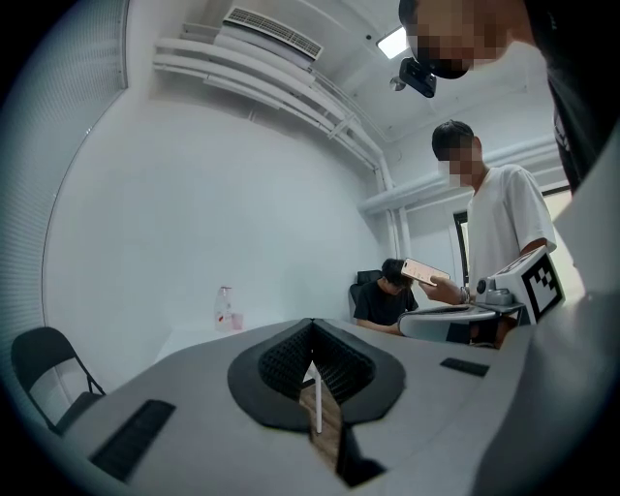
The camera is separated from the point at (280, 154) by 1.37 meters.
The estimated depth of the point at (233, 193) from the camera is 1.03 meters.
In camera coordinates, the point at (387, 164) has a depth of 2.05 meters.
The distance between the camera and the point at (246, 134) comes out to 1.15 meters.
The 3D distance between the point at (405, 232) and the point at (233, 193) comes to 2.11 meters.
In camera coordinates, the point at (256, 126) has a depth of 1.22 meters.
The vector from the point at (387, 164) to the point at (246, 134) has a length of 2.12 meters.
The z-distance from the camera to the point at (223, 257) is 0.92 meters.
